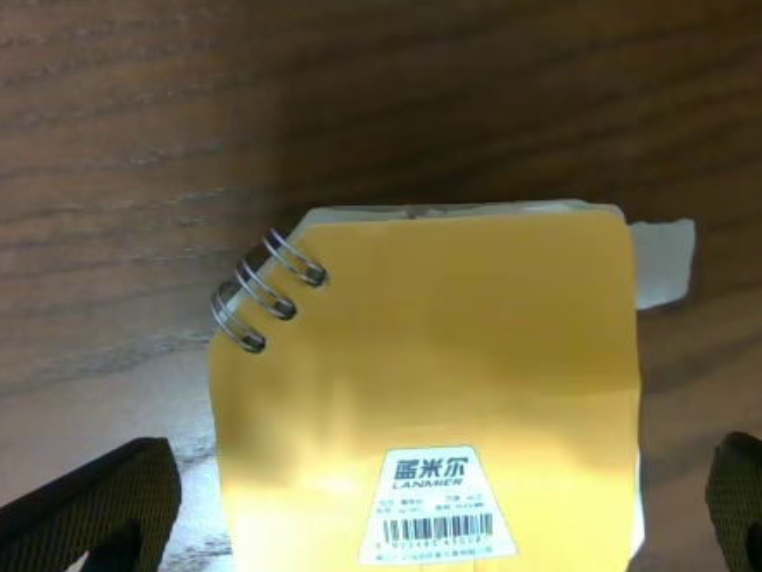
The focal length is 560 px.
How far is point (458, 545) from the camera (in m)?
0.102
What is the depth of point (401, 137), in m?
0.114
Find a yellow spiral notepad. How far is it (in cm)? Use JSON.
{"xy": [427, 372], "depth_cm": 9.7}
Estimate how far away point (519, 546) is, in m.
0.103
